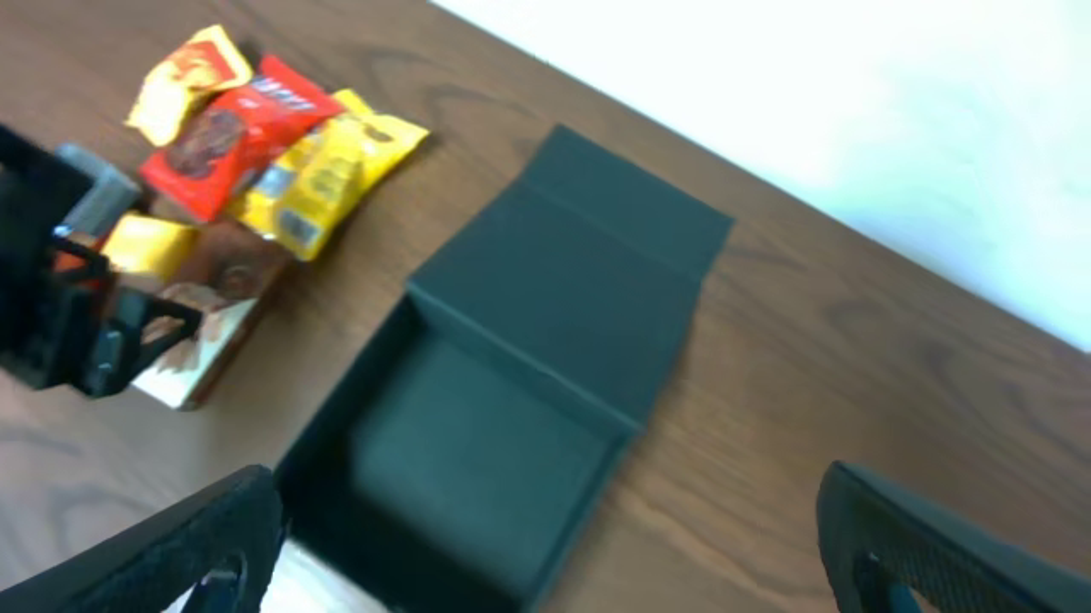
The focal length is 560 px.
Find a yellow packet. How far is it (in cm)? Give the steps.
Location: (328, 171)
Edges: (270, 237), (380, 114)
Span in the image = √((380 - 270)² + (237 - 114)²) = 165 px
Real span ≈ 15.5 cm
Distance = focal length · real span / span in the image = 560 · 15.5 / 165 = 52.6 cm
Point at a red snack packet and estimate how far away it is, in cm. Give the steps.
Location: (259, 118)
Edges: (172, 197), (307, 80)
Span in the image = √((307 - 172)² + (197 - 80)²) = 179 px
Real span ≈ 16.7 cm
Distance = focal length · real span / span in the image = 560 · 16.7 / 179 = 52.2 cm
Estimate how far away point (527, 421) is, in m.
0.46
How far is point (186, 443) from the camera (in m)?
0.44
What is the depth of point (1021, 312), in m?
0.52
